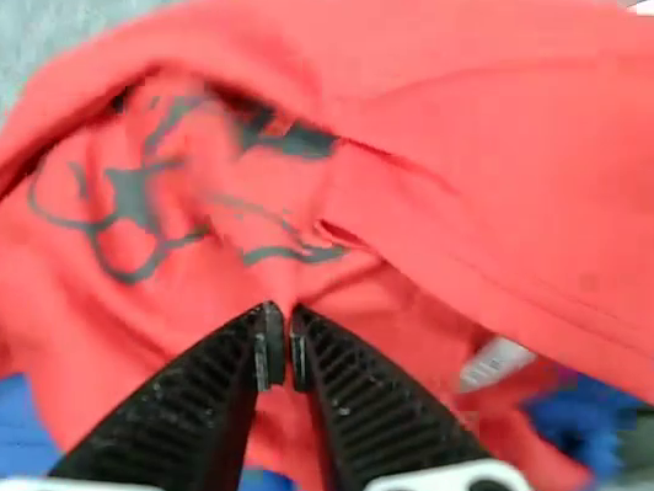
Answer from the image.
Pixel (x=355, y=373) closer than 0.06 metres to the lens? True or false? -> false
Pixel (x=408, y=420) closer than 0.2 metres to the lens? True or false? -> true
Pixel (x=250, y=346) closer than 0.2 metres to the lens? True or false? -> true
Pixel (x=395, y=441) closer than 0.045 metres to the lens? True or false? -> false
